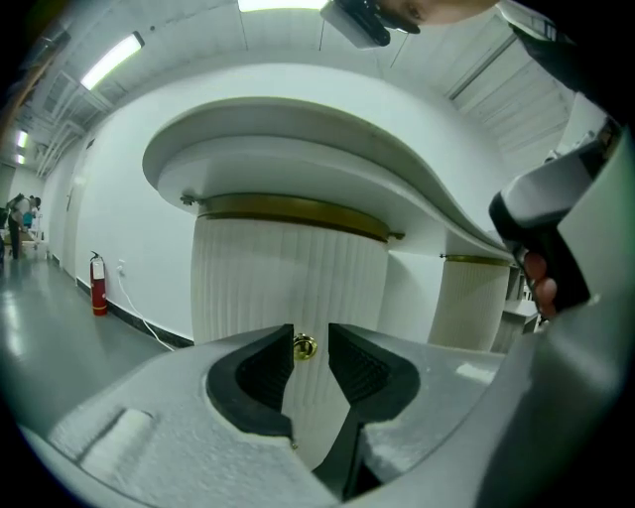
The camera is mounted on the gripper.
distance camera the surface at [432, 284]
Measure in centimetres. Format: JSON
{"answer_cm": 74.5}

Estimate the real-world distance between the surface at [432, 284] and the surface at [439, 307]. Measure in centimetres. Format: JSON
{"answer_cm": 30.2}

Which has more distance from the camera: the surface at [399, 181] or the surface at [439, 307]? Format: JSON
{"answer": "surface at [439, 307]"}

Checking: how far is the surface at [198, 132] from my camera right now, in centimetres? Format: JSON
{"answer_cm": 6.8}

i need the depth for the surface at [292, 141]
Measure in centimetres. Format: JSON
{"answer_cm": 8.4}

I'm wondering how far the surface at [342, 117] is from the surface at [198, 132]. Measure in centimetres. Format: JSON
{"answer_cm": 9.4}

How far off is the surface at [193, 147] from whoever took this picture, in centimetres? Format: JSON
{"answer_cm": 7.8}

Estimate the distance from the camera to the surface at [342, 117]. Measure in centimetres. Format: JSON
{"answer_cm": 6.5}

